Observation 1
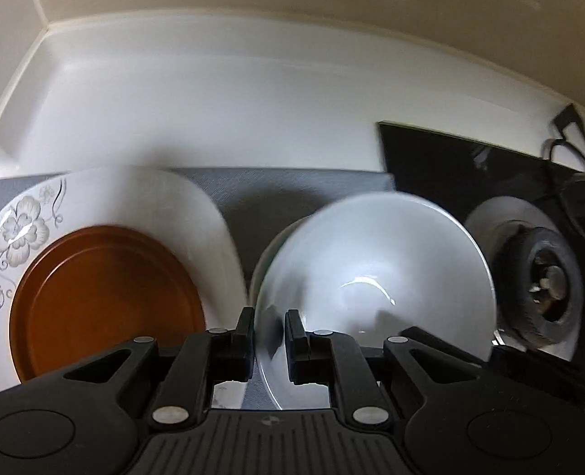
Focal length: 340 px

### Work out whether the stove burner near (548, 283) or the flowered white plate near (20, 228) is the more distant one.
stove burner

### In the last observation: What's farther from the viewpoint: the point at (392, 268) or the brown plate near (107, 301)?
brown plate near (107, 301)

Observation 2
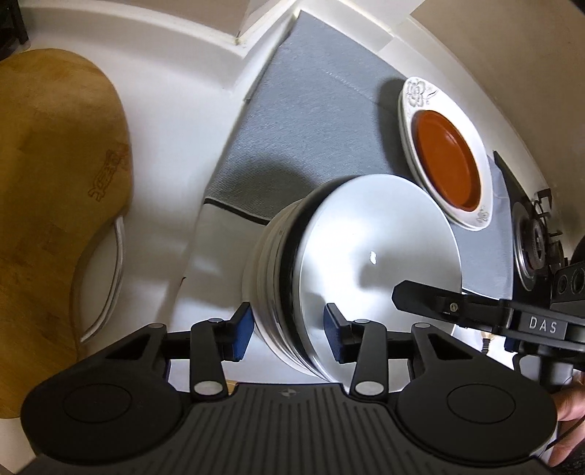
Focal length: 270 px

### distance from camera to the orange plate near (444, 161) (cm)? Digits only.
32.3

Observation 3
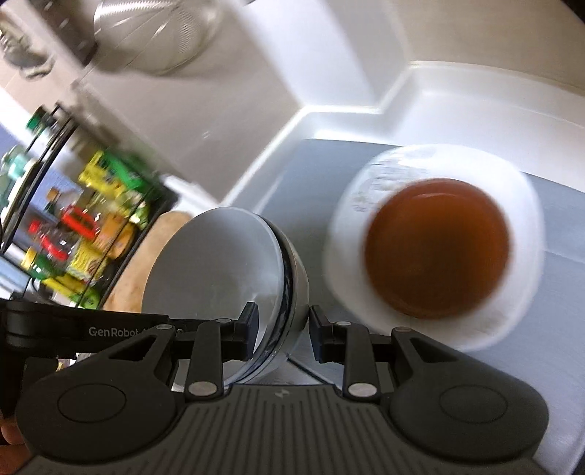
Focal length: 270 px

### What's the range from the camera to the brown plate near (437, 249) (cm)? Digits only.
23.7

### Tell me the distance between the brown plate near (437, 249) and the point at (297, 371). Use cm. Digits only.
19.0

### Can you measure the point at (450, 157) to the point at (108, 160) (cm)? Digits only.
67.0

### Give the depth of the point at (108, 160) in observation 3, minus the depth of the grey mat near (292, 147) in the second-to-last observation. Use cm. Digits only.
28.6

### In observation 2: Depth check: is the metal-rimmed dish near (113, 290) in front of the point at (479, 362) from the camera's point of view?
No.

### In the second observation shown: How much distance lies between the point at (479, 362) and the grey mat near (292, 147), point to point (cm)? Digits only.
22.7

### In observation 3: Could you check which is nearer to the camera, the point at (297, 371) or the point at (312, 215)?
point at (297, 371)

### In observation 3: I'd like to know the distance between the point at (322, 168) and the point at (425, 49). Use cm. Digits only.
27.0

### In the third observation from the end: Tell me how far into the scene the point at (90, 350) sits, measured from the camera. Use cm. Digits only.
19.7

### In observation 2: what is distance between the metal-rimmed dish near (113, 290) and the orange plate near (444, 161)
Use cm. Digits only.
40.3

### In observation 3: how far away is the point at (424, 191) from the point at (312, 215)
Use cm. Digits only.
15.3

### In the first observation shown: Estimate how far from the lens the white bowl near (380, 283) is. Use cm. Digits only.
18.3

